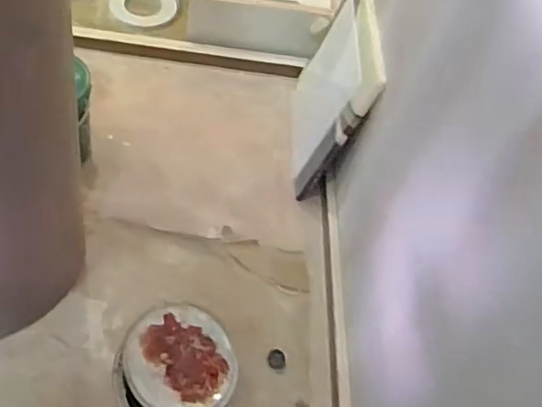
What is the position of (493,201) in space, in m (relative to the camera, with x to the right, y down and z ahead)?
(0.207, -0.010, 0.633)

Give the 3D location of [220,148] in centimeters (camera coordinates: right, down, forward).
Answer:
(-11.8, -12.8, 131.7)

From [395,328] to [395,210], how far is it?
159mm

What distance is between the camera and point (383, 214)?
0.958m

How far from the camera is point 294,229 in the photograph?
3.937 feet

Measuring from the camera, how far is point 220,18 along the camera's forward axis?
139.7cm

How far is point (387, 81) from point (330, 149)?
8.07 inches

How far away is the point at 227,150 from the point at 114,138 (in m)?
0.256

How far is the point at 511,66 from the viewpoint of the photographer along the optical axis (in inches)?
24.24

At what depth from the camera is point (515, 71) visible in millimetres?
606

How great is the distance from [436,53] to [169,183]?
2.088ft

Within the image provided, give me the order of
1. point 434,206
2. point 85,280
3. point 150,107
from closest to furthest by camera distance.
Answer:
point 434,206, point 85,280, point 150,107

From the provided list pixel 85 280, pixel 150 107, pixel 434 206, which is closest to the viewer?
pixel 434 206

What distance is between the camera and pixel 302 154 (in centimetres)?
134.6

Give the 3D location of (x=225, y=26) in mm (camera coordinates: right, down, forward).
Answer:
(-111, -443, 1406)

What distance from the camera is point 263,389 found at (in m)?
1.044

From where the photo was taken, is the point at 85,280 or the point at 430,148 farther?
the point at 85,280

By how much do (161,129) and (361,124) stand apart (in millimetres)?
469

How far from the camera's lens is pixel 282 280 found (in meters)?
1.147

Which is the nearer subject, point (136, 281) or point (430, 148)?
point (430, 148)

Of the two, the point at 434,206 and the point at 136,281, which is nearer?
the point at 434,206

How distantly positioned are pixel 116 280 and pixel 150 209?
0.588 ft

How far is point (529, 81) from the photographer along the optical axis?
58.2cm
